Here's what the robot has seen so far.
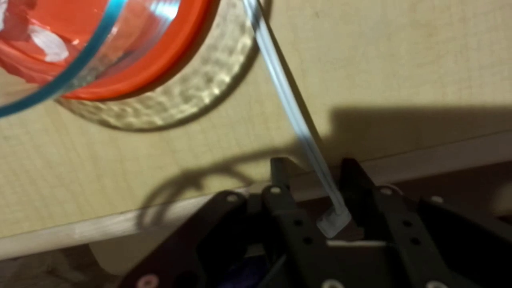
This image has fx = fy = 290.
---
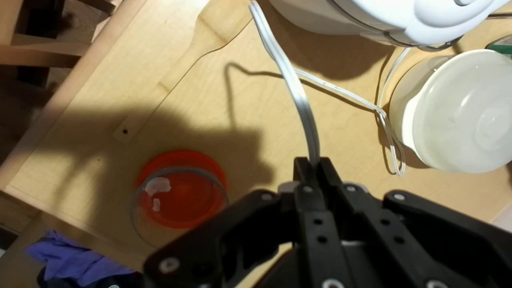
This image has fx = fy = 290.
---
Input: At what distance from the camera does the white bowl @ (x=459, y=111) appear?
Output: 45.7 cm
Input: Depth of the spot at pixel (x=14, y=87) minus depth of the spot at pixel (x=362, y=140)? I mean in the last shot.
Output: 54.9 cm
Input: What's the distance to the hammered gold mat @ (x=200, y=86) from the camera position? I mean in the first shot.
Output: 16.1 cm
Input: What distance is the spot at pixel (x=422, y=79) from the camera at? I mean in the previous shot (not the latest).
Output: 16.1 cm
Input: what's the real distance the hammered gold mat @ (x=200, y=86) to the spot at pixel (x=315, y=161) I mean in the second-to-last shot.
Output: 7.6 cm
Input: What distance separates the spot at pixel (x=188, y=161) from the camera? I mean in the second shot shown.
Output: 51.2 cm
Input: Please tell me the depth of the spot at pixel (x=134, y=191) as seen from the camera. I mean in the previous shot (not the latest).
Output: 18.6 cm
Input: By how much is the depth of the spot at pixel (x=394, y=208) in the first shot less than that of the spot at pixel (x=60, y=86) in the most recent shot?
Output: 33.6 cm
